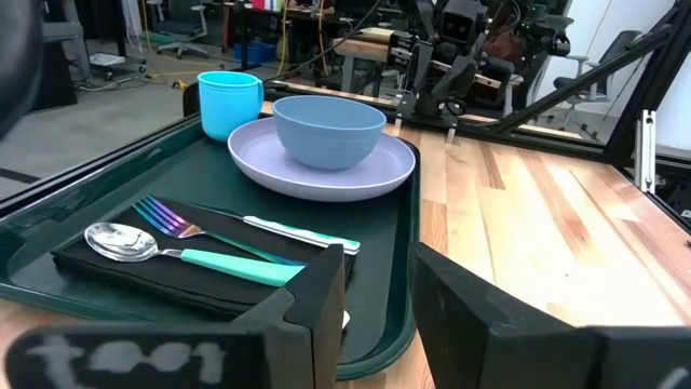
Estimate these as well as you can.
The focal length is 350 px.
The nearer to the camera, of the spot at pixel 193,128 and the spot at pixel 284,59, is the spot at pixel 193,128.
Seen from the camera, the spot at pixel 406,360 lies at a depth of 24cm.
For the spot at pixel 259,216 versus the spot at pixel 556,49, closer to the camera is the spot at pixel 259,216.
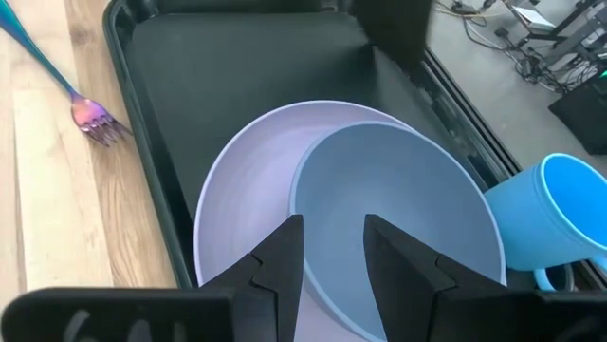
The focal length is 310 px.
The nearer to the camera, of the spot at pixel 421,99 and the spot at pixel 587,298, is the spot at pixel 587,298.
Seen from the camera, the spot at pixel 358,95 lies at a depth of 37cm.
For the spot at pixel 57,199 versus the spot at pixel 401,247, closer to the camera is the spot at pixel 401,247.
